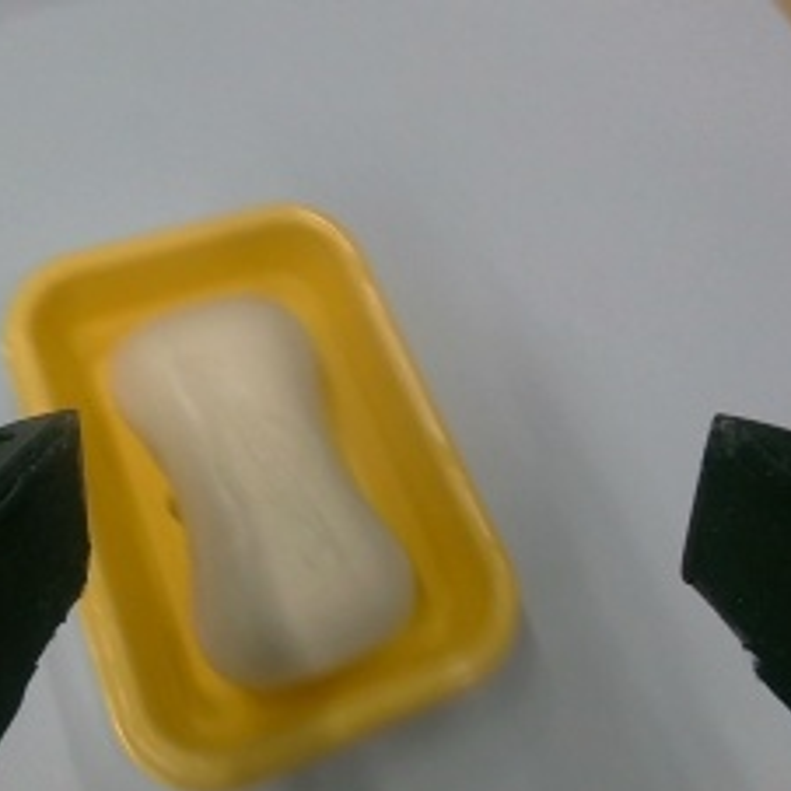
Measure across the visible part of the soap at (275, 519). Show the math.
Real span ≈ 8.9 cm
Edges: (200, 306), (328, 669)
Apparent span = √((328 - 200)² + (669 - 306)²) = 385 px
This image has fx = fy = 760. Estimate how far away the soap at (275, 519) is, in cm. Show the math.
Distance from the camera = focal length × real span / apparent span = 760 × 8.9 / 385 = 17.6 cm
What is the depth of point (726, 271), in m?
0.266
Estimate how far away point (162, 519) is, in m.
0.191
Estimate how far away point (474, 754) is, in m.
0.194
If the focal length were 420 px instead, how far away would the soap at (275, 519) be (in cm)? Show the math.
Distance from the camera = focal length × real span / apparent span = 420 × 8.9 / 385 = 9.7 cm
